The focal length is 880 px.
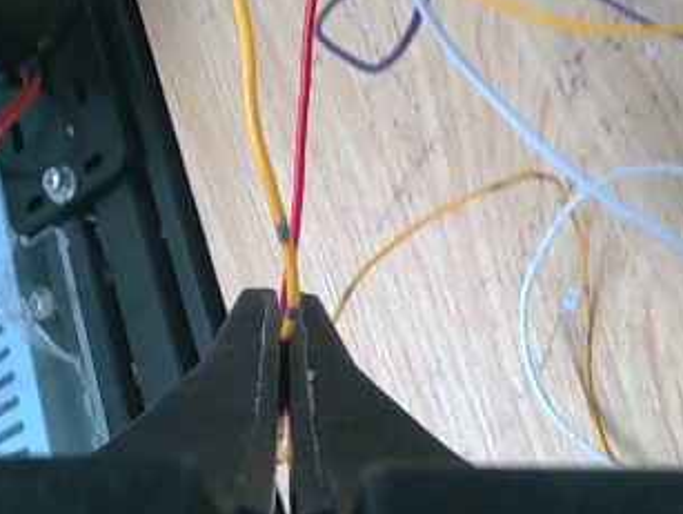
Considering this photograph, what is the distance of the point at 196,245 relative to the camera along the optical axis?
330mm

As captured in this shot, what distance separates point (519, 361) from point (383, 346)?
4.5 centimetres

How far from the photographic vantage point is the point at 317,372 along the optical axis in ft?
0.341

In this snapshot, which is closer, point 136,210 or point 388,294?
point 388,294

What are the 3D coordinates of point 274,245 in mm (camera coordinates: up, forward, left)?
(4, 310, 24)

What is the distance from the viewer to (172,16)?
356 mm

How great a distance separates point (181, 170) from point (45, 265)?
74 millimetres

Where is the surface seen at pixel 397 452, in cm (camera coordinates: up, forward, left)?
(-1.8, 8.2, -0.5)

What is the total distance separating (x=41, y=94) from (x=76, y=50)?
2.6cm

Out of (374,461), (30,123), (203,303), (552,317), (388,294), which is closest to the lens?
(374,461)

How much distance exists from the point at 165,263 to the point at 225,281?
3.3cm

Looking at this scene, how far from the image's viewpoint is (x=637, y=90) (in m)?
0.254

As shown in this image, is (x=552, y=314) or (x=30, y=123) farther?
(x=30, y=123)

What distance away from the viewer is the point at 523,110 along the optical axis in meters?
0.271

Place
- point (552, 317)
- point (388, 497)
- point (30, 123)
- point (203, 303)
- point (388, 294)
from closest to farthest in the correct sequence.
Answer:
point (388, 497) → point (552, 317) → point (388, 294) → point (203, 303) → point (30, 123)

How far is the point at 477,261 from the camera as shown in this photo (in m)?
0.271

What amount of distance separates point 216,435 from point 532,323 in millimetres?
186

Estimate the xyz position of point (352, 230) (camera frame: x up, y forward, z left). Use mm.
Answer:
(9, 295, -4)

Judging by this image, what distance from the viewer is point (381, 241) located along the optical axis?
0.948 ft

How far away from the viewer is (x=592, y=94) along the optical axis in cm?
26.0

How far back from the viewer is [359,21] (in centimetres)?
30.8

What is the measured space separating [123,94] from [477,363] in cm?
18.6

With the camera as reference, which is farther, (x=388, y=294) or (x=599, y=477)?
(x=388, y=294)
